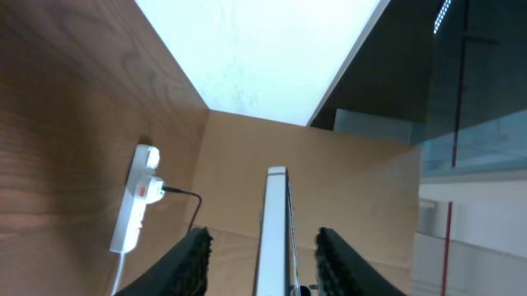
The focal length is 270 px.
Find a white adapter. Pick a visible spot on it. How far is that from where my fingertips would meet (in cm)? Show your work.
Where the fingertips would meet: pixel (262, 242), depth ≈ 9.5 cm
White adapter: pixel (143, 189), depth ≈ 48.1 cm
Forward = object depth - fingertip depth = 48.1 - 9.5 = 38.6 cm
Right of the fingertips ≈ -21.8 cm
Down from the fingertips ≈ 4.1 cm
Straight-line distance = sqrt(forward^2 + right^2 + down^2) = sqrt(38.6^2 + (-21.8)^2 + 4.1^2) = 44.5 cm
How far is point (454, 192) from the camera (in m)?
2.241
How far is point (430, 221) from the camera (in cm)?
276.9
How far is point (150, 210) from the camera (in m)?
0.637
